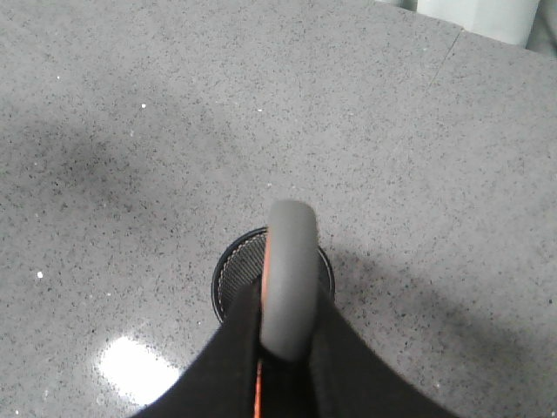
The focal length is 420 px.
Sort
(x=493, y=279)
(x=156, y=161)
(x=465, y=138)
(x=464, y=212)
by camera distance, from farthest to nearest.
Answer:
(x=156, y=161), (x=465, y=138), (x=464, y=212), (x=493, y=279)

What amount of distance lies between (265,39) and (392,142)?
20.8 cm

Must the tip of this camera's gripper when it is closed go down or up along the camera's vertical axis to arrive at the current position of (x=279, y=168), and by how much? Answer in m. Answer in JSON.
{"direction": "up", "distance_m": 0.065}

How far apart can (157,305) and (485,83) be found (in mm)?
404

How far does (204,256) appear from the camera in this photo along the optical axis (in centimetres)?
42.3

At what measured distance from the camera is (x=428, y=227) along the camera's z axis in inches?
15.86

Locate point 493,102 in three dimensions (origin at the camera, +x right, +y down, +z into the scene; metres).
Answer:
(0.219, -0.101, 0.444)

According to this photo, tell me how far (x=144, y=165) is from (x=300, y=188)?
0.179m

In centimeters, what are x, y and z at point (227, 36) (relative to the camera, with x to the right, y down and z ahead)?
(-6.7, -20.4, 53.3)

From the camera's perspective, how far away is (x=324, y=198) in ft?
1.408

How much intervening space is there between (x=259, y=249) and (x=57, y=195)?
0.268 metres

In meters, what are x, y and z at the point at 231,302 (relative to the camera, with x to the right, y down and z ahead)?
(-0.039, 0.079, 0.329)

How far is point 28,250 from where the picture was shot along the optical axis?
453mm

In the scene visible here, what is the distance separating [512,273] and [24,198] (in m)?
0.503

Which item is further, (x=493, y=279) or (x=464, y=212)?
(x=464, y=212)

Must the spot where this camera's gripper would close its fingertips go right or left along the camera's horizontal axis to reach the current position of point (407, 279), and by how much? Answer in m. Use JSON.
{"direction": "right", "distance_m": 0.113}

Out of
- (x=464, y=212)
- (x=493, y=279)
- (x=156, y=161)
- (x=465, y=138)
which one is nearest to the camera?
(x=493, y=279)

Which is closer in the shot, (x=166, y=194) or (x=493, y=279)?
(x=493, y=279)

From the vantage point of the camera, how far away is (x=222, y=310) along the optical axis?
307 mm

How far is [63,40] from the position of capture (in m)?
0.570

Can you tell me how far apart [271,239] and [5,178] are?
514mm

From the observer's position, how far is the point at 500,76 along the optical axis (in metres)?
0.455

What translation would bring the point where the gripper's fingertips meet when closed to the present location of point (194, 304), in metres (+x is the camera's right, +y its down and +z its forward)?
(-0.083, 0.067, 0.288)

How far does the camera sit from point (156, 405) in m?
0.064

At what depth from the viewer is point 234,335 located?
8.6cm

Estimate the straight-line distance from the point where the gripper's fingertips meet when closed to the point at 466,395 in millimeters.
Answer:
298

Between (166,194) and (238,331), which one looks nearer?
(238,331)
